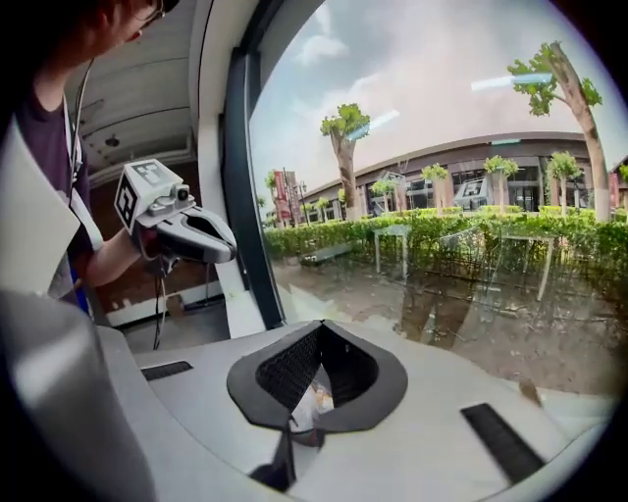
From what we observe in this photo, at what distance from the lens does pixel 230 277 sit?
132.0 cm

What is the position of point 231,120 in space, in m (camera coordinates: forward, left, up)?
(0.569, 0.455, 0.677)

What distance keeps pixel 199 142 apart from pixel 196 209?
1.642 meters

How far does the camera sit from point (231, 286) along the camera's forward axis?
1.320 meters

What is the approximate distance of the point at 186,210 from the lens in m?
0.177

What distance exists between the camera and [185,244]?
0.436 feet

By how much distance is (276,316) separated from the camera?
79.3cm

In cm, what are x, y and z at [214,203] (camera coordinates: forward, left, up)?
(120.6, 97.1, 42.4)

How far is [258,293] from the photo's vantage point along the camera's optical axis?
744 millimetres

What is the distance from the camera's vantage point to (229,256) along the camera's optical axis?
6.20 inches

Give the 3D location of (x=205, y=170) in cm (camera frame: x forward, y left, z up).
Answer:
(112.9, 107.4, 75.2)

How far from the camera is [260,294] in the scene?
75.0cm

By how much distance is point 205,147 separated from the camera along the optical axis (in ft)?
3.594

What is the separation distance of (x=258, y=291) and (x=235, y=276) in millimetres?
786
